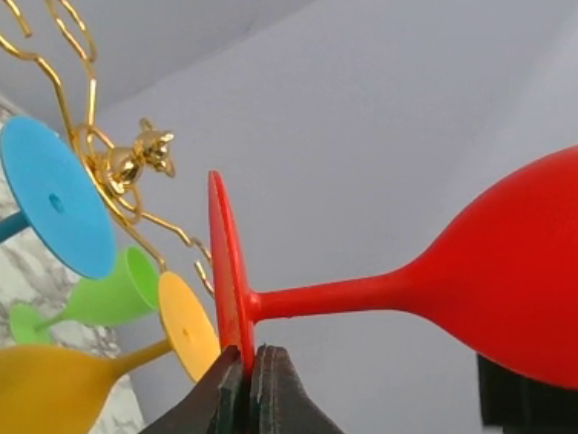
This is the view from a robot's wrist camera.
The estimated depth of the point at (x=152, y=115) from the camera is 1.09 m.
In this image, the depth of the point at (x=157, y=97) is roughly 1.10 m.
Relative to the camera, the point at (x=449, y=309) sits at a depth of 0.14 m.
